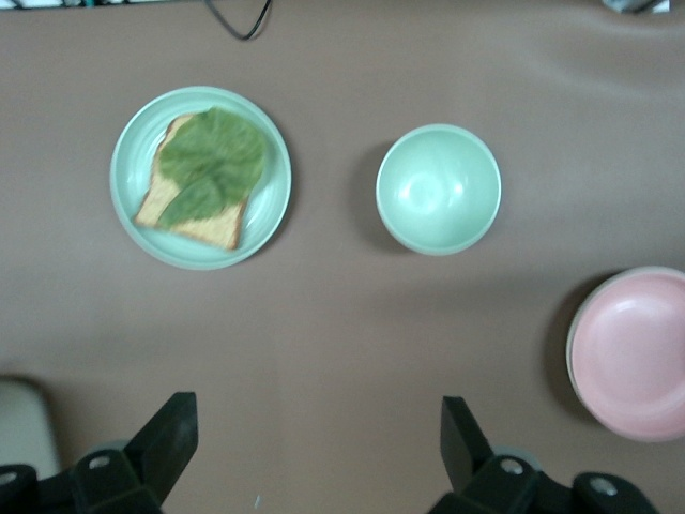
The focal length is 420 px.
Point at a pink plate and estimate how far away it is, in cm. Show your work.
Location: (632, 354)
Edge pixels: (625, 271), (625, 437)
Size in pixels = 437 - 271 = 166 px
Physical size ≈ 19.5 cm
Distance = focal length * physical size / size in pixels = 420 * 19.5 / 166 = 49.3 cm
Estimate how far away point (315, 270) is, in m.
0.495
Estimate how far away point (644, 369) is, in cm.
49.6
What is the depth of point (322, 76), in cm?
47.7
